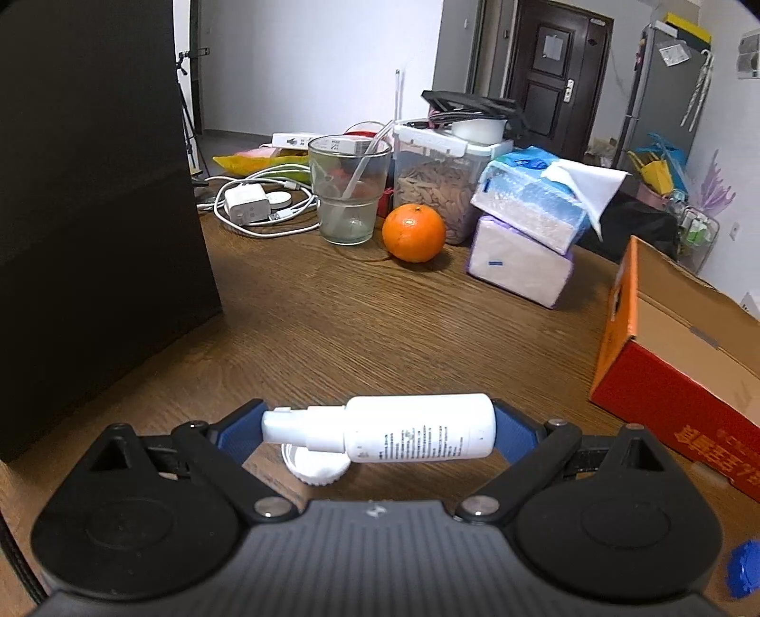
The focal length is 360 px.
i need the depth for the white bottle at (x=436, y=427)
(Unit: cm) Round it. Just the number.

13

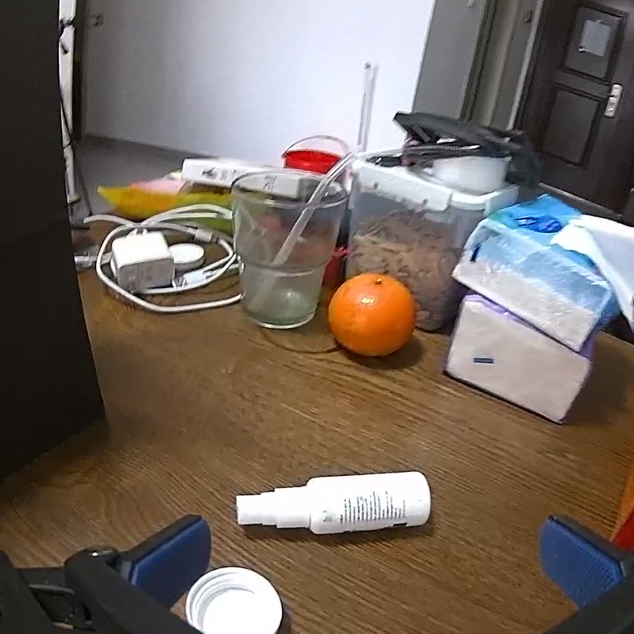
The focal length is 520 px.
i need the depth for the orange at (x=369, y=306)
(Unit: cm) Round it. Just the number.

36

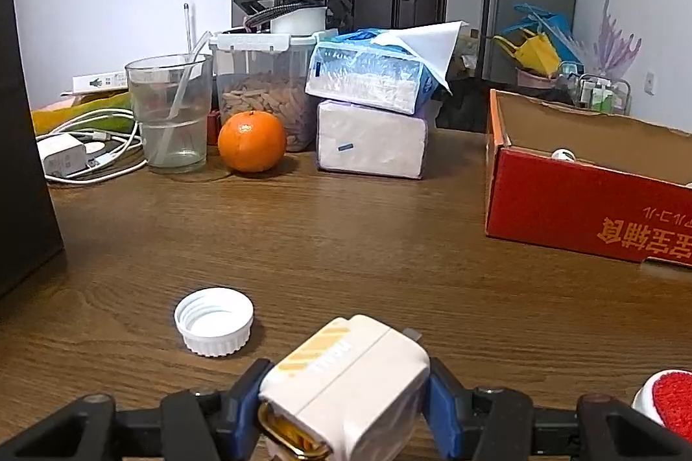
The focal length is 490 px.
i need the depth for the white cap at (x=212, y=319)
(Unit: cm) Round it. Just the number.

24

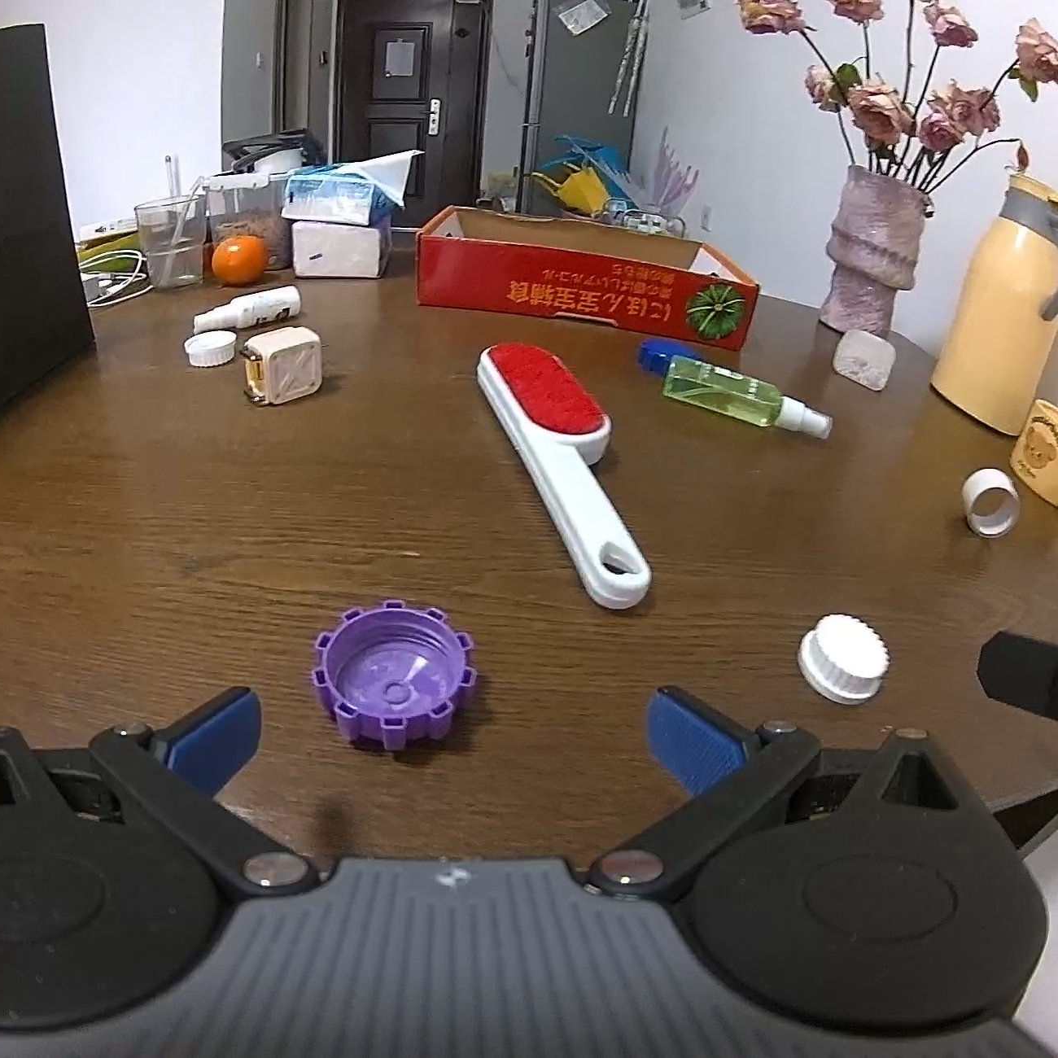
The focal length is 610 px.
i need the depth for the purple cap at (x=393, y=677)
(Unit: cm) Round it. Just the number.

21

